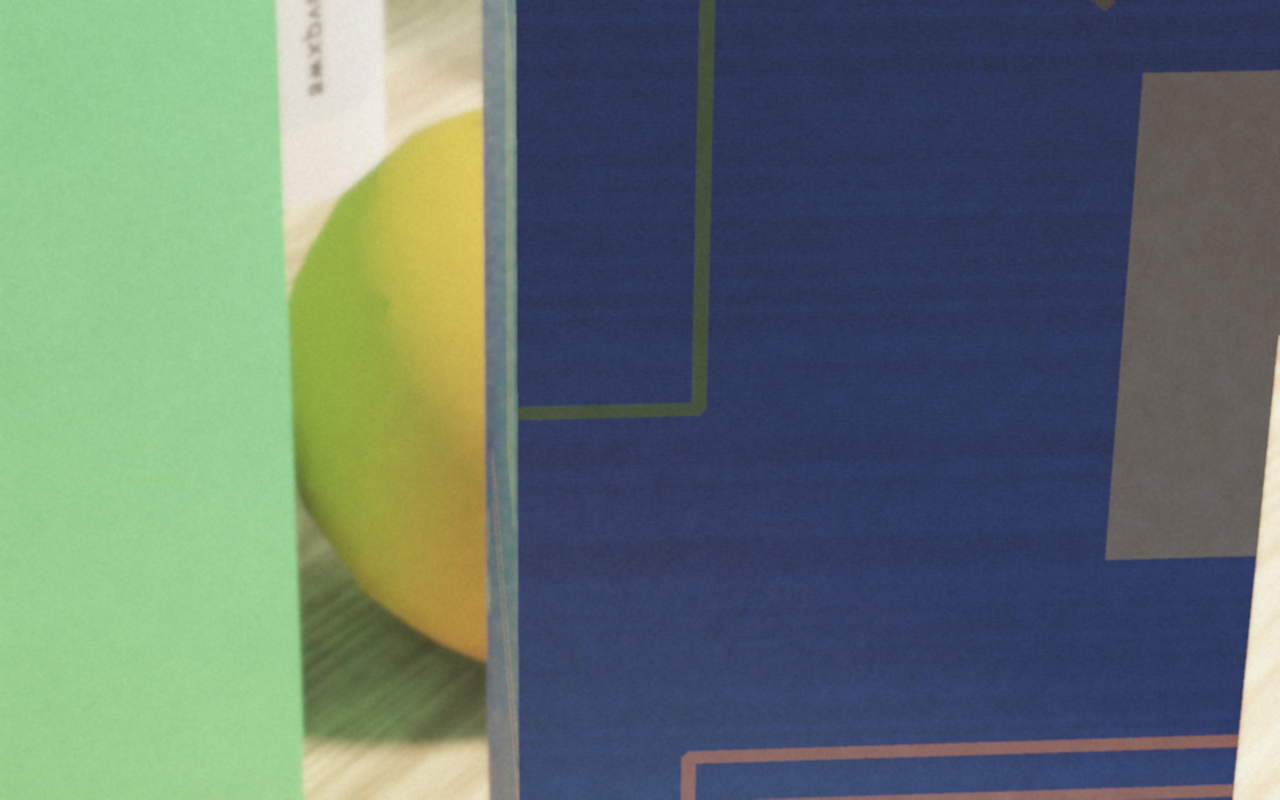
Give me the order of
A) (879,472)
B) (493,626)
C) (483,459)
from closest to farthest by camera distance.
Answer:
(879,472), (493,626), (483,459)

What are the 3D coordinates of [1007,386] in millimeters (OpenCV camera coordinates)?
(30, -1, 310)

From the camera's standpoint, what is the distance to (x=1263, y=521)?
58.5 cm

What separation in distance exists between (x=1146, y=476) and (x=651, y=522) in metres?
0.041

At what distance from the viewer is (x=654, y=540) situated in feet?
1.031

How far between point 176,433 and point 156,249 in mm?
25

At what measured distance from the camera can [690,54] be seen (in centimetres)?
29.5

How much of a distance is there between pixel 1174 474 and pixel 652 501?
4.3 centimetres

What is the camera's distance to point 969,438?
312 mm

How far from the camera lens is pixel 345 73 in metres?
0.678

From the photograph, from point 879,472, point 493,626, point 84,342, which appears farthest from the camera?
point 84,342

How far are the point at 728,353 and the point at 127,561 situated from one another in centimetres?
18.9

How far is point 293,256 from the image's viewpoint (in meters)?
0.663

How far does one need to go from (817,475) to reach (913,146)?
30mm

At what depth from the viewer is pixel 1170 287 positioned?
1.007ft

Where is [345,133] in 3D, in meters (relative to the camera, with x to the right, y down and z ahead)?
(-0.052, -0.047, 0.683)

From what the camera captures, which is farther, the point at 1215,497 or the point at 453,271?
the point at 453,271

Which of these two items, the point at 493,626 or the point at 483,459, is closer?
the point at 493,626

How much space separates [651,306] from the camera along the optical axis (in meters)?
0.304

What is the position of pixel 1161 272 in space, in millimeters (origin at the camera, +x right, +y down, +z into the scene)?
(41, -10, 306)

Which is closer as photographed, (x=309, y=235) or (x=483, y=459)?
(x=483, y=459)

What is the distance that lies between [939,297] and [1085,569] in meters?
0.029

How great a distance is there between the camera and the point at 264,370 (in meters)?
0.474
